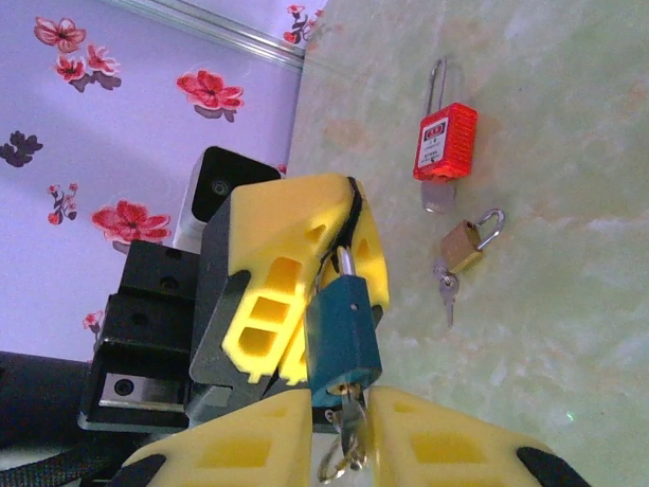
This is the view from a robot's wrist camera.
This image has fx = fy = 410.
Work out how far the surface at column 78, row 254 is from the surface at column 482, row 275.

~62.1 cm

Estimate the camera's range to the teal padlock at column 345, row 341.

~9.4 cm

If I drew a straight line from the surface at column 503, row 398 to the teal padlock at column 345, row 341, how long would it be?

~16.1 cm

